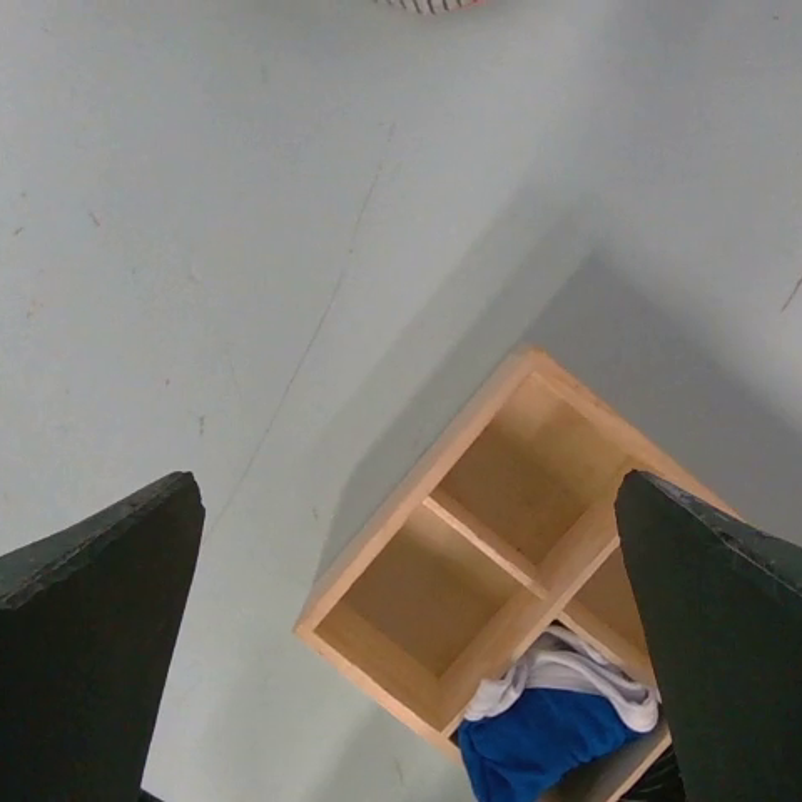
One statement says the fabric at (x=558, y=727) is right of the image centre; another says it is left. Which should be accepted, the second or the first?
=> The first.
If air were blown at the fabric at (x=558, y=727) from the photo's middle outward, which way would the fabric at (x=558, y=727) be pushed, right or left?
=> Right.
